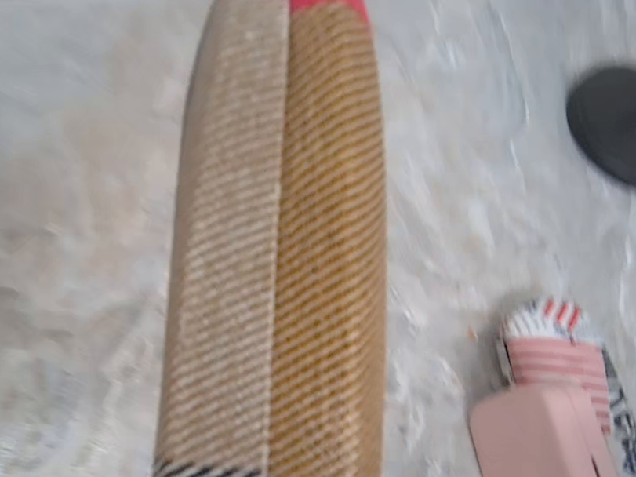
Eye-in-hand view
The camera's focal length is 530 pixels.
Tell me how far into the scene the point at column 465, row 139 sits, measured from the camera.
444 mm

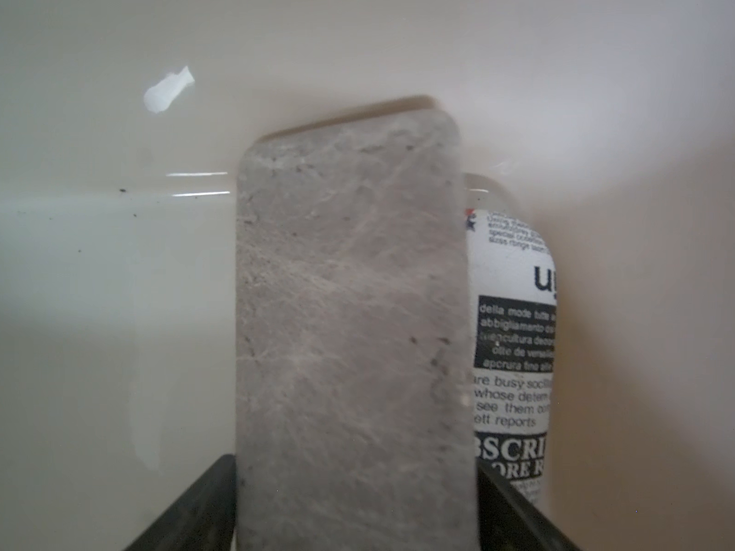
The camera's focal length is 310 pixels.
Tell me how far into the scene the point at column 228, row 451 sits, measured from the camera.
121 mm

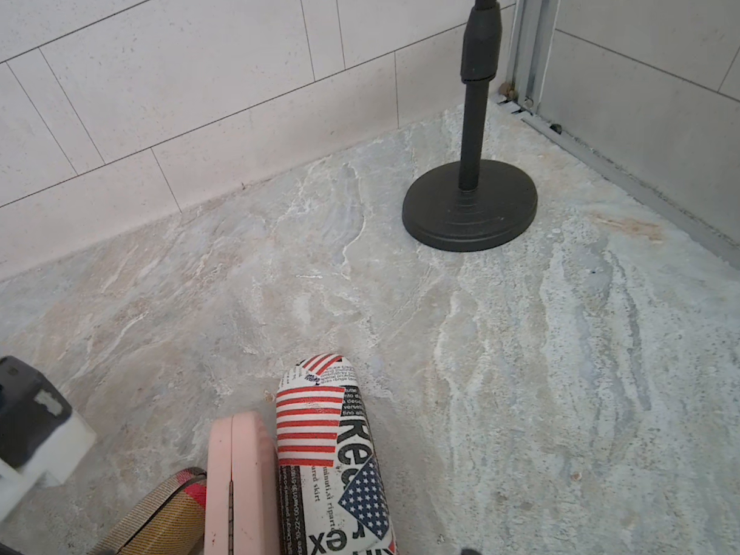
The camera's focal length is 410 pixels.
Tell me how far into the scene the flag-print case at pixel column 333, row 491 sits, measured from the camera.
217 mm

